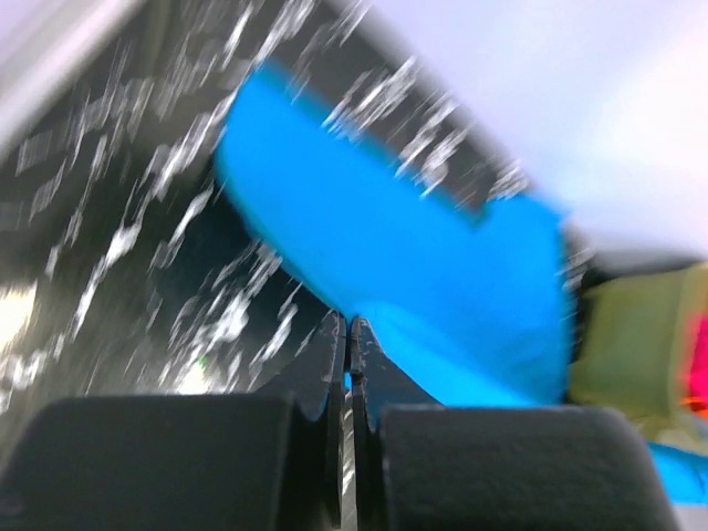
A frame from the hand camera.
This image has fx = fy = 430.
Check: the spot at pixel [521, 77] nearer than 30 centimeters to camera? Answer yes or no. no
From the camera, how far is the spot at pixel [648, 433]? The camera is separated from the spot at pixel [648, 433] by 62.9 centimeters.
Depth estimate for the spot at pixel [668, 63], please. The spot at pixel [668, 63] is at a depth of 43.6 centimeters.
Compute the depth of the spot at pixel [435, 241] in camera coordinates. The range from the camera to the spot at pixel [435, 241] is 60.0 centimeters.
